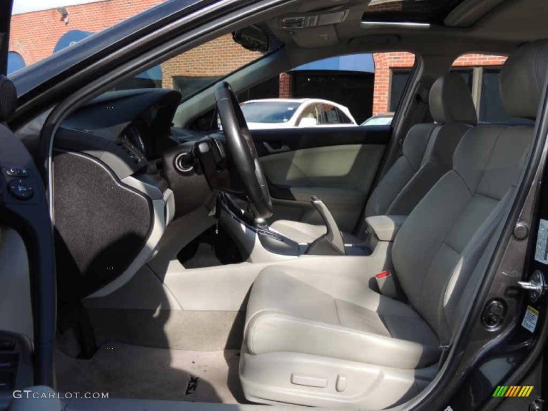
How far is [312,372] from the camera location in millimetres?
1447

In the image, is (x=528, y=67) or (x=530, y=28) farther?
(x=530, y=28)

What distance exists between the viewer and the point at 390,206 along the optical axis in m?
2.85

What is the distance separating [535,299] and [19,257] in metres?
1.16

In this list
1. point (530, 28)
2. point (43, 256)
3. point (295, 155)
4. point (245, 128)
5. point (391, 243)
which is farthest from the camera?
point (295, 155)

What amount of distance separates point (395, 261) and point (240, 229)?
65 centimetres

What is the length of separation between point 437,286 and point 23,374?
4.12 ft

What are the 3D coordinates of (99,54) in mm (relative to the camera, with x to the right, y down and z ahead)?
(-424, -367, 1284)

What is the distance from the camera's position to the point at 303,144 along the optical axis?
148 inches

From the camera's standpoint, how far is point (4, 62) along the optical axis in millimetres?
1072

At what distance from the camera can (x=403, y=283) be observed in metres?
2.05

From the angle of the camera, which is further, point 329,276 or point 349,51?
point 349,51

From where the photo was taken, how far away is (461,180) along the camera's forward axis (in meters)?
2.01

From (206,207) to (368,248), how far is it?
80 cm

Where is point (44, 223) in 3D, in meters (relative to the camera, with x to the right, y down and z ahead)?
(-0.48, 0.04, 1.12)

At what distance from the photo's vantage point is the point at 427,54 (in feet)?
10.8

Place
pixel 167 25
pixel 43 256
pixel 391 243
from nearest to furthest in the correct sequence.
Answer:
1. pixel 43 256
2. pixel 167 25
3. pixel 391 243

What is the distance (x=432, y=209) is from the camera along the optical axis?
2061mm

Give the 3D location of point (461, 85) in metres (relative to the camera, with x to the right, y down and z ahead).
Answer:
(0.89, -0.57, 2.52)

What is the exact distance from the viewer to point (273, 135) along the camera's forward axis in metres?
3.74

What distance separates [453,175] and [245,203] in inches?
39.8

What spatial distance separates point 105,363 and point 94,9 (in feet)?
21.9

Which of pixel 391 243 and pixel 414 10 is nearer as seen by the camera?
pixel 391 243
